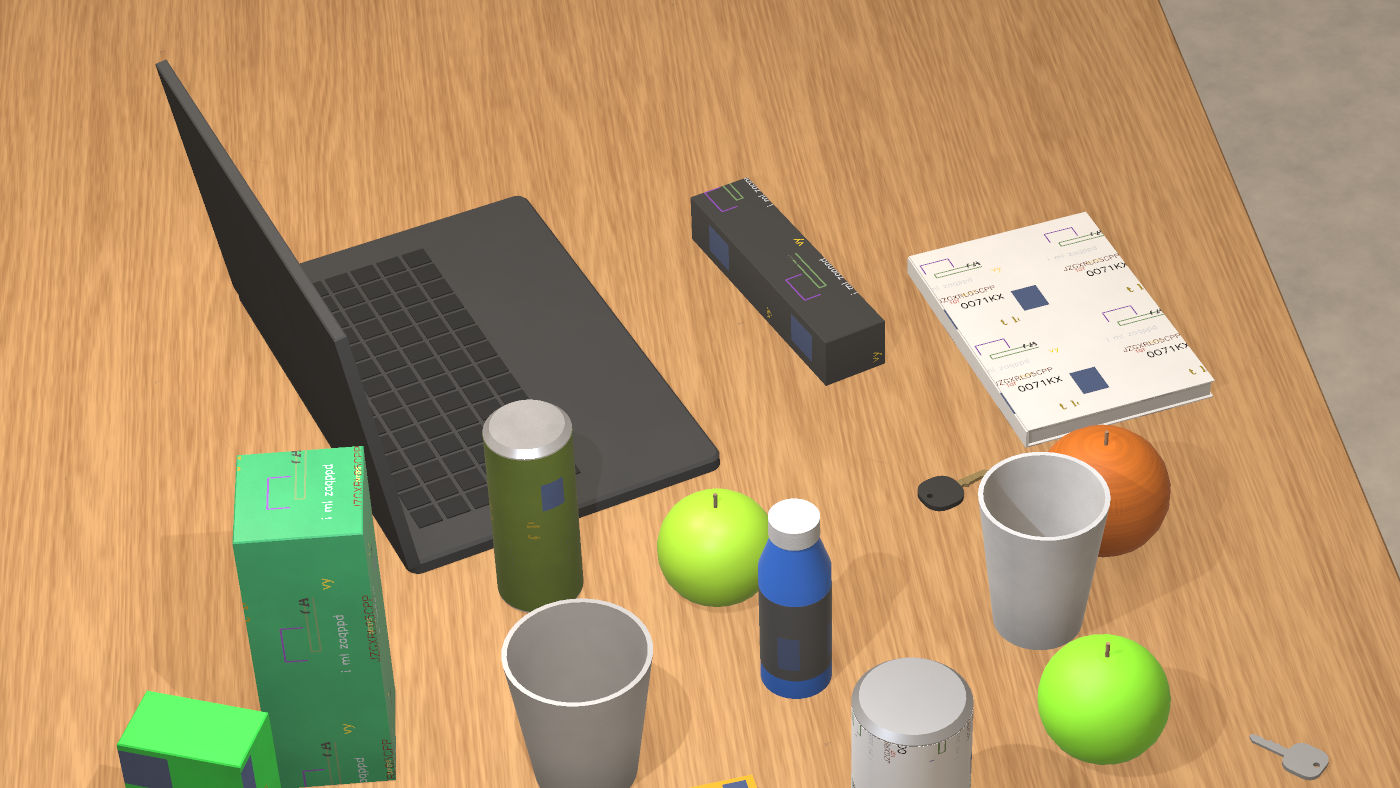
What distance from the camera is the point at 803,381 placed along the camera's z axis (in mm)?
2122

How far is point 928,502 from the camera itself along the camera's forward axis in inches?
79.64

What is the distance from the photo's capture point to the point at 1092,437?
6.421 ft

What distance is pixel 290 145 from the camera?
2.342 metres

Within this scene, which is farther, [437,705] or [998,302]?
[998,302]

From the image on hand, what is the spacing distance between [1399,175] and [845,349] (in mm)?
1812

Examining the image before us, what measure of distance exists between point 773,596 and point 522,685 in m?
0.154

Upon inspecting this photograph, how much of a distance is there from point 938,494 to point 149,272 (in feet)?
1.938

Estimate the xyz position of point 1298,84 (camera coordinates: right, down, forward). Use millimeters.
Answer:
(728, -376, 3897)

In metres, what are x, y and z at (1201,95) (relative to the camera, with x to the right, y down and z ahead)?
(0.608, -0.362, 3.886)

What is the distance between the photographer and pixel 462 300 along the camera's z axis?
2.179m

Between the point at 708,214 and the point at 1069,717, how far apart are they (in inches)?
20.97

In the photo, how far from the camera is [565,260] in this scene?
2209 mm

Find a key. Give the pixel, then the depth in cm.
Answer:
(1297,757), 184.9 cm

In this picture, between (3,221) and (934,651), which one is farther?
(3,221)

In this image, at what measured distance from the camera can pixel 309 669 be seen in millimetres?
1796

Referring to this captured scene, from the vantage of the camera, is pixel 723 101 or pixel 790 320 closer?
pixel 790 320

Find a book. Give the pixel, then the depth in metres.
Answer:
(1058, 328), 2.133 metres

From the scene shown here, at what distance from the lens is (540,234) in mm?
2232
